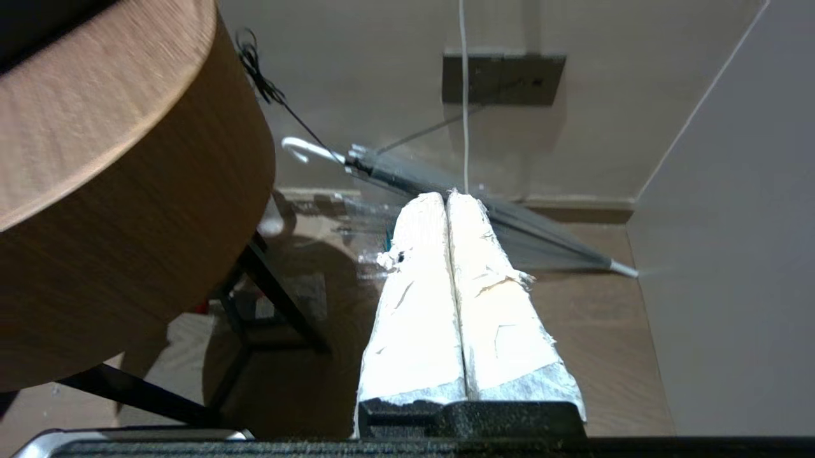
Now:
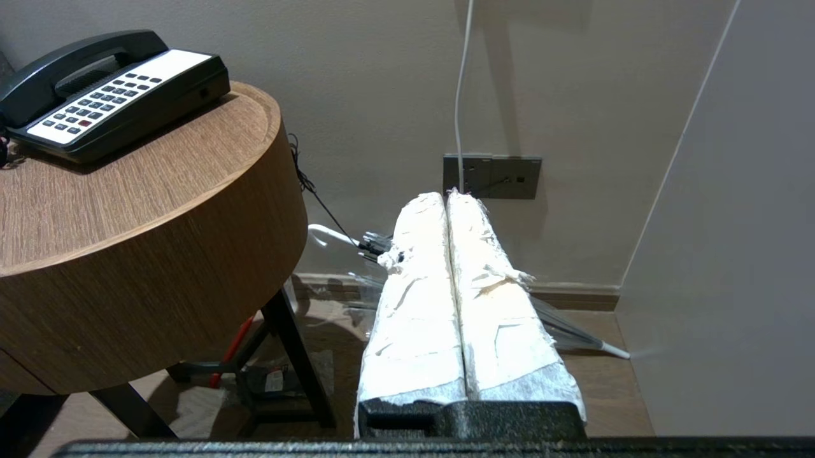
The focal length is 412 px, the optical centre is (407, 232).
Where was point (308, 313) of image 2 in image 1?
[295, 231]
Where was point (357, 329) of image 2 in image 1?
[349, 249]
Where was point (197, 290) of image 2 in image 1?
[128, 277]
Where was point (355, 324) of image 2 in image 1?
[346, 243]
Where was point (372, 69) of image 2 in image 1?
out of view
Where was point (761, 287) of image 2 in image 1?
out of view
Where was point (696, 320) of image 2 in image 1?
[727, 254]
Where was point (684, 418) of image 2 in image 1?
[693, 348]
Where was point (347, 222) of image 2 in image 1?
[328, 136]
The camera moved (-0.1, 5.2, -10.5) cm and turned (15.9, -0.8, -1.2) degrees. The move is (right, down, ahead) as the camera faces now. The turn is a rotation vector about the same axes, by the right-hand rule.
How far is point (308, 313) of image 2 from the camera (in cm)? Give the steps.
In image 1: (295, 231)
Lens distortion: small
With the camera's turn undone = (295, 231) rotated by (-15.9, 0.8, 1.2) degrees = (296, 346)
Shift in y = 346 − 313 = 33 px
Pixels from centre = 346 − 232 = 114 px
Depth = (focal length × move down − pixels from centre × move ahead) / shift = (412 × 5.2 − 114 × (-10.5)) / 33 = (2142.4 − (-1197)) / 33 = 3339.4 / 33 = 101.2 cm
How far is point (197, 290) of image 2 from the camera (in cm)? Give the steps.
In image 1: (128, 277)
Lens distortion: small
With the camera's turn undone = (128, 277) rotated by (-15.9, 0.8, 1.2) degrees = (115, 392)
Shift in y = 392 − 290 = 102 px
Pixels from centre = 392 − 232 = 160 px
Depth = (focal length × move down − pixels from centre × move ahead) / shift = (412 × 5.2 − 160 × (-10.5)) / 102 = (2142.4 − (-1680)) / 102 = 3822.4 / 102 = 37.5 cm
